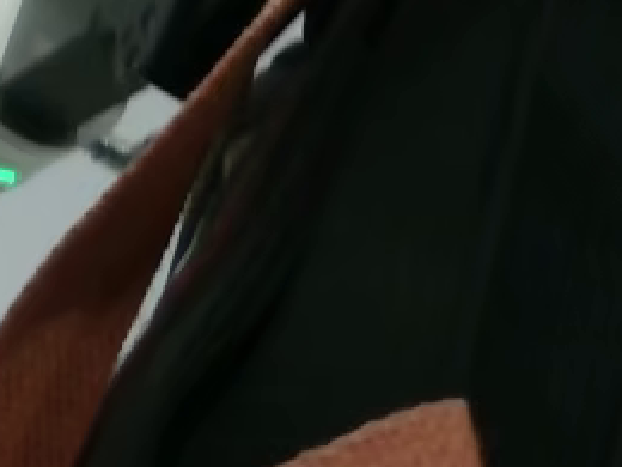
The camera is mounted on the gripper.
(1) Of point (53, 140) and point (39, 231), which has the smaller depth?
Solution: Looking at point (53, 140) and point (39, 231), the camera sits closer to point (53, 140).
